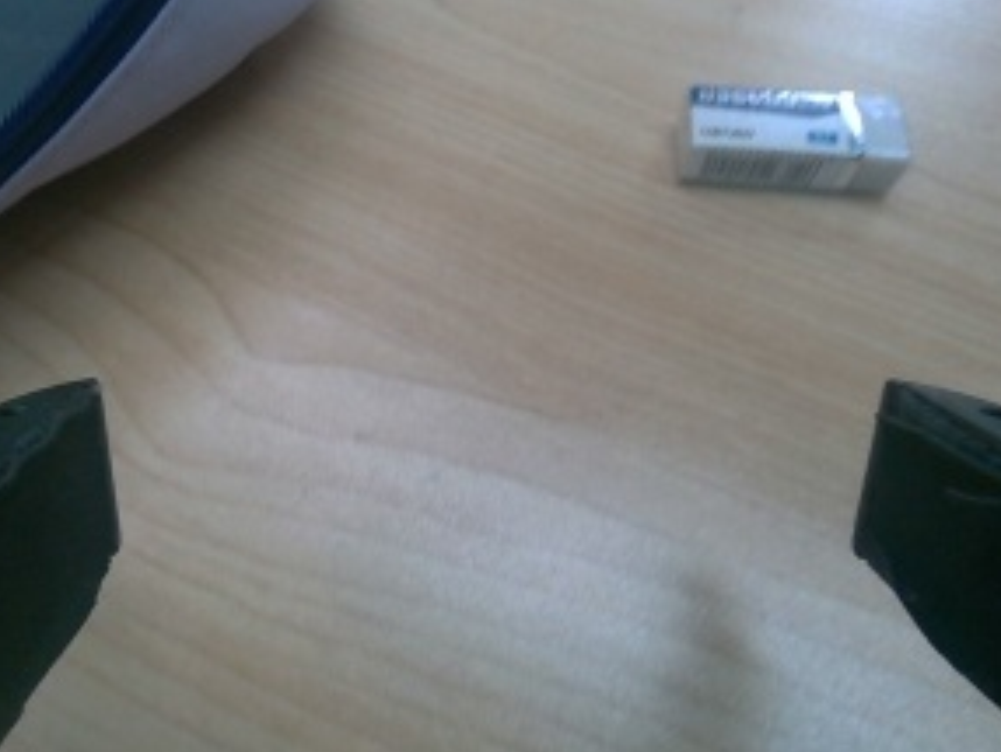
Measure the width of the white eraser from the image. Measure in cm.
2.0 centimeters

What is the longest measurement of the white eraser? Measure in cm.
4.4 centimeters

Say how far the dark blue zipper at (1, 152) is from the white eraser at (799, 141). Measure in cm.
14.8 centimeters

